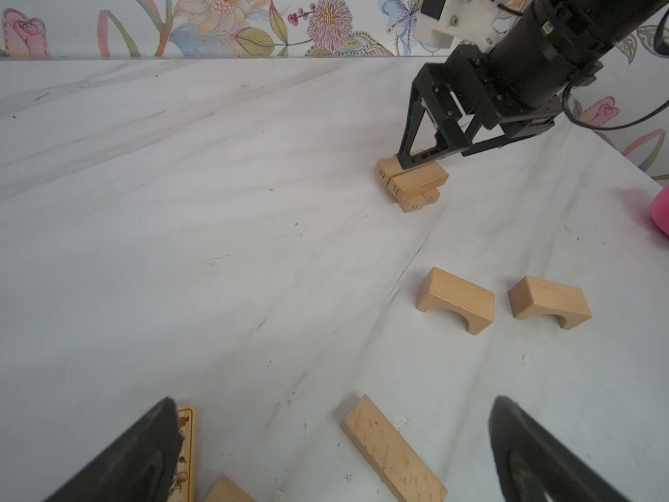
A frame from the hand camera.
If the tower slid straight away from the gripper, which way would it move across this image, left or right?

right

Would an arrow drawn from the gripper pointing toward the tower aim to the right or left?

right

